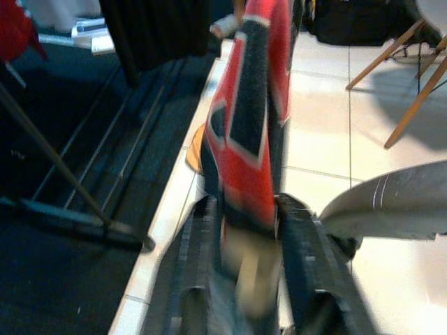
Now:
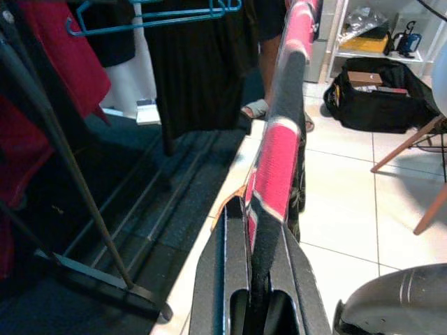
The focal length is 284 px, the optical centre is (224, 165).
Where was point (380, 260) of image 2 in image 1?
[352, 175]
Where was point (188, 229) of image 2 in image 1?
[161, 162]
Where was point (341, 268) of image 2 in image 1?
[316, 186]
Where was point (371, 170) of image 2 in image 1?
[347, 88]
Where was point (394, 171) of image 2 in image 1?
[368, 87]
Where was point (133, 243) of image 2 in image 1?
[106, 181]
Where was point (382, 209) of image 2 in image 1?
[356, 127]
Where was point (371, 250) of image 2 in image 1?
[343, 166]
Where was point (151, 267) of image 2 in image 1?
[128, 203]
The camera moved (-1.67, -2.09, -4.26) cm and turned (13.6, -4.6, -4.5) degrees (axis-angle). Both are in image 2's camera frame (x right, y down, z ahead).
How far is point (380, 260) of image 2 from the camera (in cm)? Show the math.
Same point in image 1: (352, 175)
Lens distortion: small
Without the rotation = (352, 175) rotated by (-13.6, 4.6, 4.5) degrees = (383, 258)
Shift in x = 383 - 380 = 3 px, too small to triangulate
Depth ≈ 97.3 cm
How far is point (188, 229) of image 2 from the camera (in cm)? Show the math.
Same point in image 1: (161, 162)
Lens distortion: small
Without the rotation = (161, 162) rotated by (-13.6, 4.6, 4.5) degrees = (181, 226)
Shift in x = 181 - 188 = -7 px, too small to triangulate
Depth ≈ 104.4 cm
